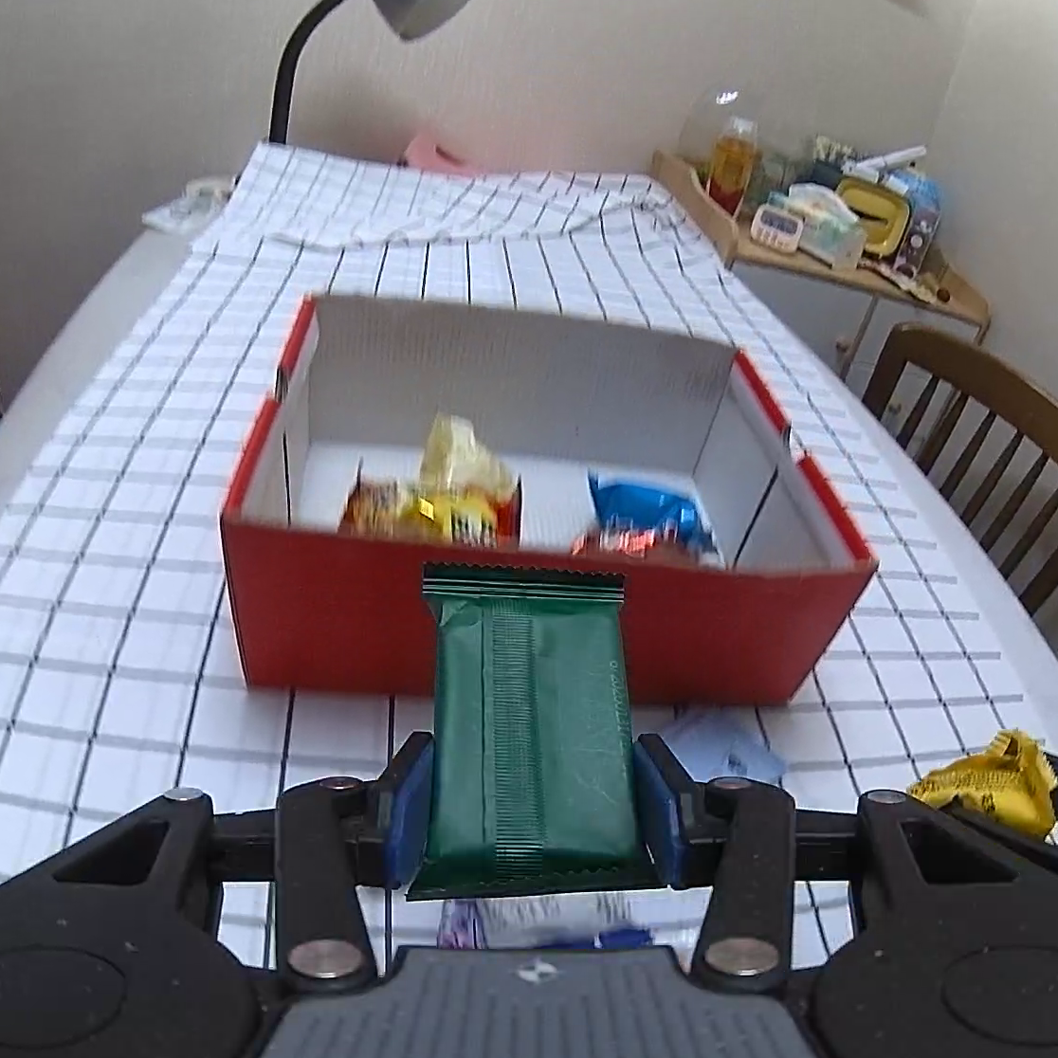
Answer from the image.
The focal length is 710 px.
**Grasp planning: width of the green packet located at <529, 724>? [centimeters] A rough figure will do.**
Roughly 4 cm

**Tell me the distance between the red box located at <720, 630> and the tabletop located at <98, 555>. [centimeters] A rough figure will do.**
Roughly 33 cm

